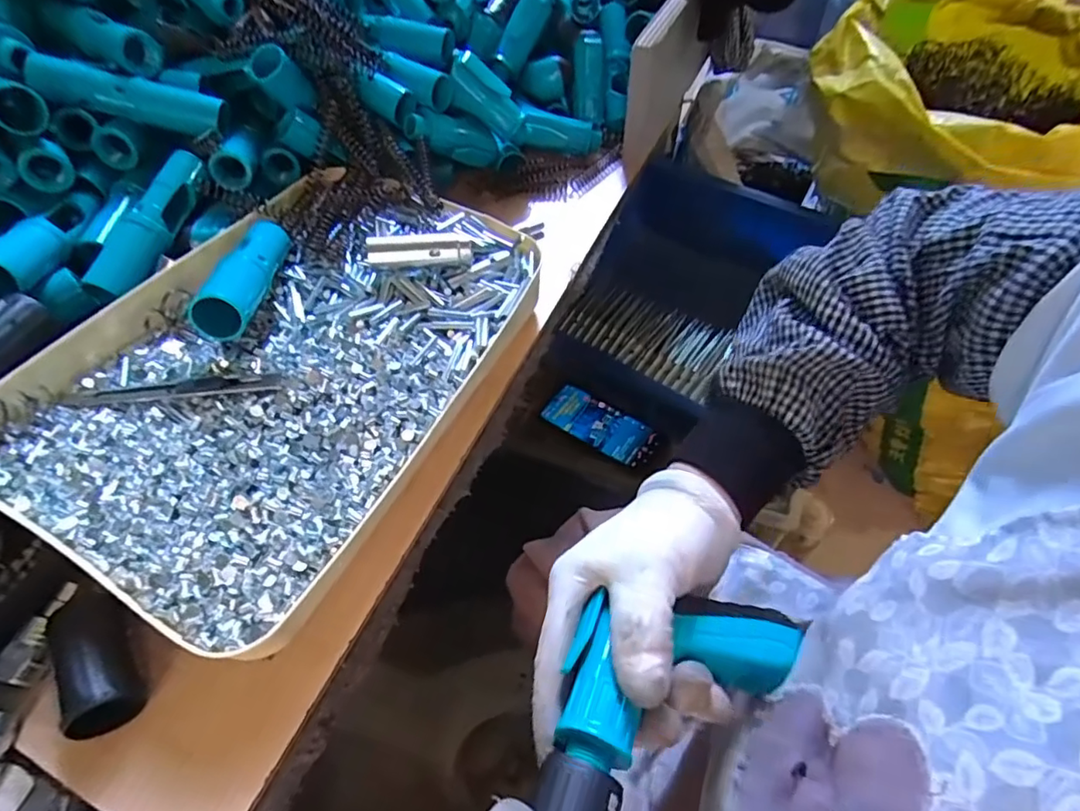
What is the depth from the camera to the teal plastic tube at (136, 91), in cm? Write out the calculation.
Opposite edges: (23, 71), (222, 121)
Real size parallel to the image plane ≈ 14.8 cm
Apparent size = sqrt((222 - 23)^2 + (121 - 71)^2) = 205 px
Focal length ≈ 570 px
Depth = focal length * real size / apparent size = 570 * 14.8 / 205 = 41.2 cm
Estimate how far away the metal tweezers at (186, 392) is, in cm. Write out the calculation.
Opposite edges: (62, 399), (284, 380)
Real size parallel to the image plane ≈ 13.1 cm
Apparent size = sqrt((284 - 62)^2 + (399 - 380)^2) = 223 px
Depth = focal length * real size / apparent size = 570 * 13.1 / 223 = 33.5 cm
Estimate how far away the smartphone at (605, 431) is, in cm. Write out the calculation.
Opposite edges: (550, 399), (652, 453)
Real size parallel to the image plane ≈ 15.1 cm
Apparent size = sqrt((652 - 550)^2 + (453 - 399)^2) = 115 px
Depth = focal length * real size / apparent size = 570 * 15.1 / 115 = 74.8 cm
